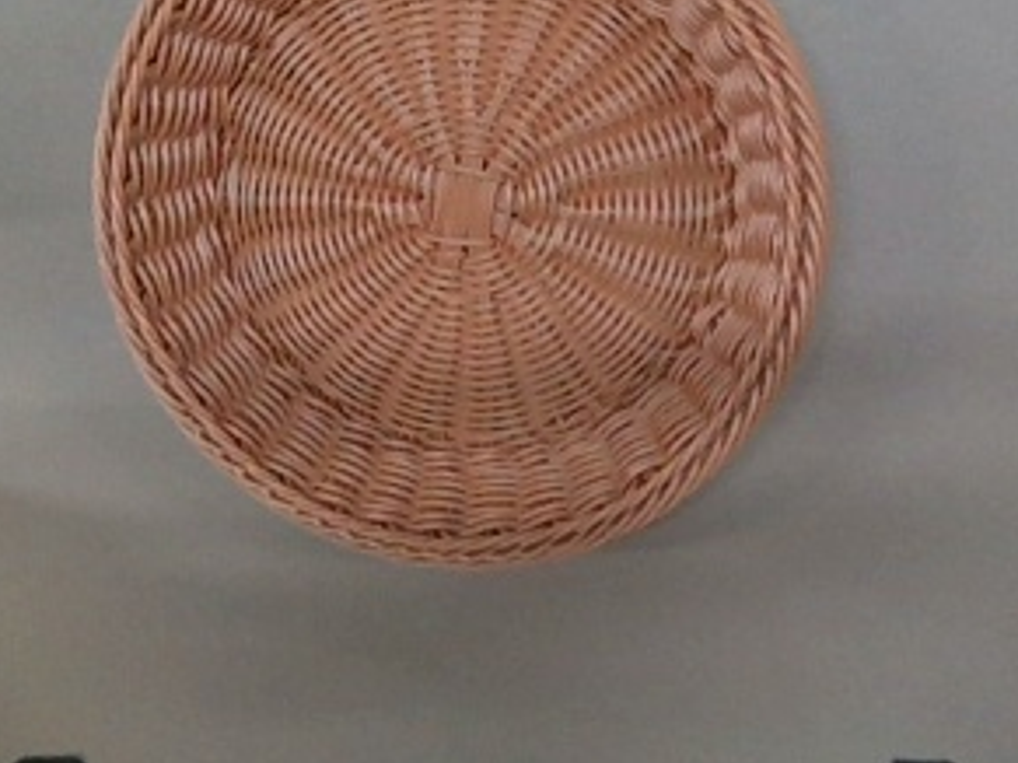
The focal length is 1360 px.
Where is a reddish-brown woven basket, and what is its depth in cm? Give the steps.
Location: (463, 162)
Edge pixels: (96, 196), (823, 196)
Apparent size = 823 - 96 = 727 px
True size ≈ 28.9 cm
Distance = focal length · true size / apparent size = 1360 · 28.9 / 727 = 54.1 cm
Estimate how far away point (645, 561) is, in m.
0.617
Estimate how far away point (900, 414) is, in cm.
59.5
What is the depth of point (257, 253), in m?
0.587
